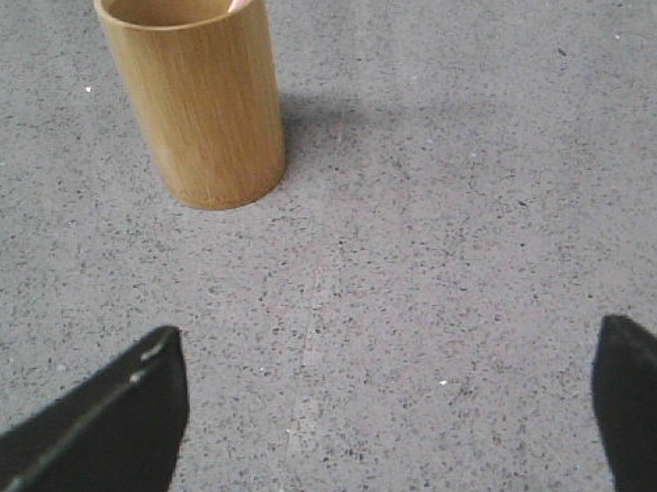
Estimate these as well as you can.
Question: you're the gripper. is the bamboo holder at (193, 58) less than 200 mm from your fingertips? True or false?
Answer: false

